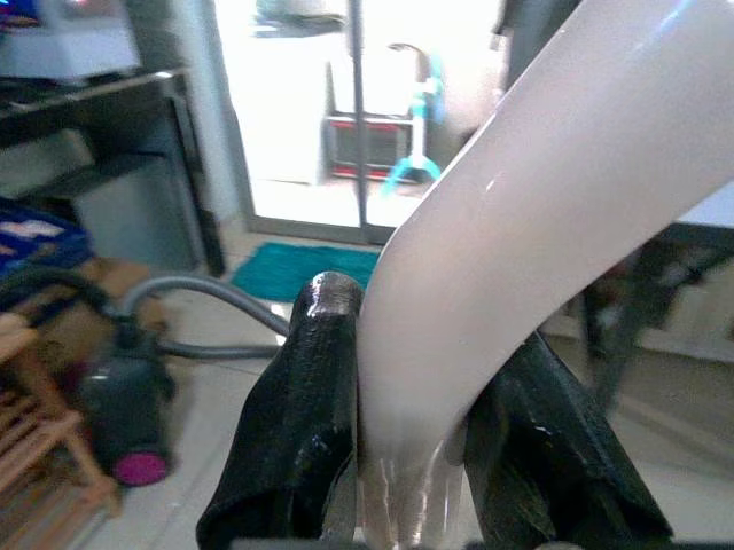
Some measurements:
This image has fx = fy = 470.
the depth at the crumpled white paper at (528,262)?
no crumpled white paper in this image

